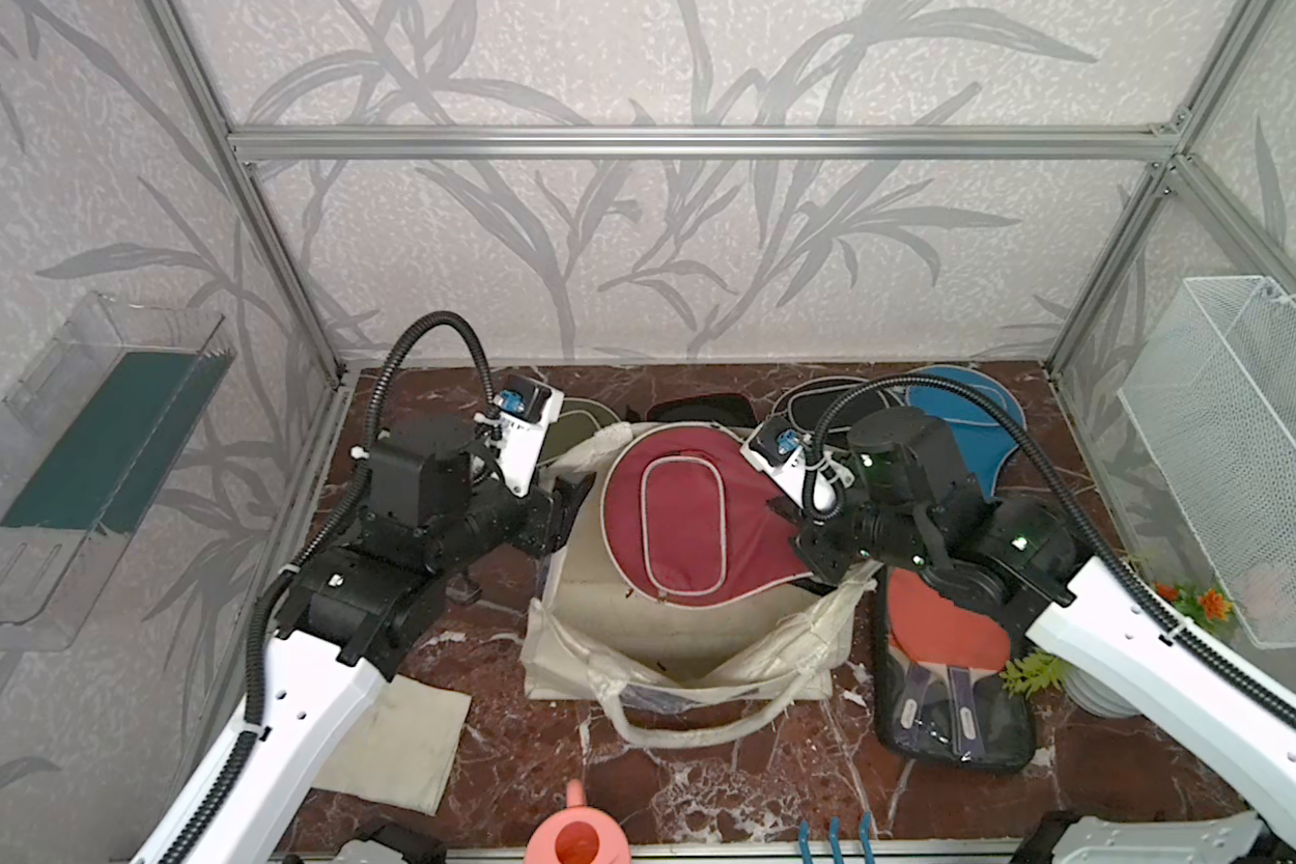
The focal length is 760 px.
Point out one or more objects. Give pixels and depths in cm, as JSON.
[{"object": "beige gardening glove", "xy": [415, 728], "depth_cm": 86.6}]
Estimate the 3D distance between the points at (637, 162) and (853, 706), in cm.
73.2
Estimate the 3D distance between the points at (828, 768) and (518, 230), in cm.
80.1
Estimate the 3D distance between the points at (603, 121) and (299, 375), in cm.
62.8
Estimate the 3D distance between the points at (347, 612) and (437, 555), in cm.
8.4
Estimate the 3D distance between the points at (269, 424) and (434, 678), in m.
0.469
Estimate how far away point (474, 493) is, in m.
0.605
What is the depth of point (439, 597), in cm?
52.5
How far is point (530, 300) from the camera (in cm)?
118.4
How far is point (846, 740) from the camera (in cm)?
86.0
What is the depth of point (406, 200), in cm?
104.6
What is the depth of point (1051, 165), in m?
1.014
